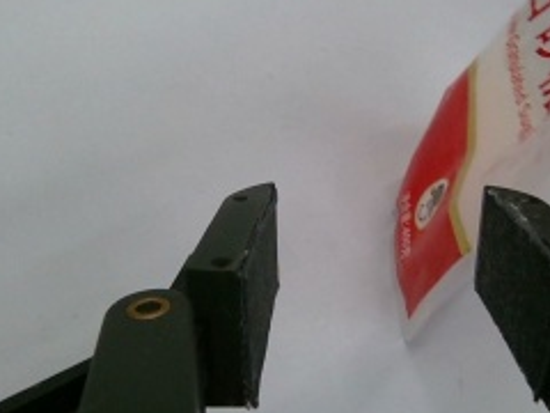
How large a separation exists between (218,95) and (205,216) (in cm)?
7.3

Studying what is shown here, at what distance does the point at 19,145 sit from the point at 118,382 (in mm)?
188

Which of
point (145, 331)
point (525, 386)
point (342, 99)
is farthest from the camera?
point (342, 99)

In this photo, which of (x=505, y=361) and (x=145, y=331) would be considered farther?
(x=505, y=361)

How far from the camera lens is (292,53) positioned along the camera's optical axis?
285 mm

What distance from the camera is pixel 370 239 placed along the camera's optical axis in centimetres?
22.1

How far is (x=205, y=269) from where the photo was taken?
7.7cm

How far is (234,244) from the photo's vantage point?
84 mm

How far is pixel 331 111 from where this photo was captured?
0.264 metres

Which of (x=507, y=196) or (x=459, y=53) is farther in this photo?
(x=459, y=53)

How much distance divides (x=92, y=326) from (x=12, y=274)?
1.41 inches

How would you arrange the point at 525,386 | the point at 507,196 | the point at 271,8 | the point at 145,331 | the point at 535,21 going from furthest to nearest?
the point at 271,8, the point at 525,386, the point at 535,21, the point at 507,196, the point at 145,331

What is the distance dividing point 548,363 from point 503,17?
0.349m

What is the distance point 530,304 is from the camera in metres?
0.080

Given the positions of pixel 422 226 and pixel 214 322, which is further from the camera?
pixel 422 226

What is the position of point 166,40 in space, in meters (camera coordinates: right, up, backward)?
(-0.056, 0.088, -0.272)

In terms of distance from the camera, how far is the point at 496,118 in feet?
0.557

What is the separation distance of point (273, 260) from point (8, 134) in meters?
0.167

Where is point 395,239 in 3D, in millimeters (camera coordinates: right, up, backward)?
(53, -15, -214)

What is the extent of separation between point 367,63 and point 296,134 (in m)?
0.079

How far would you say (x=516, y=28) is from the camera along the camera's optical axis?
6.96 inches

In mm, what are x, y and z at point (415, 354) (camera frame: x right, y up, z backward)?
(57, -59, -194)

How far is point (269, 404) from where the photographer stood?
17.4cm
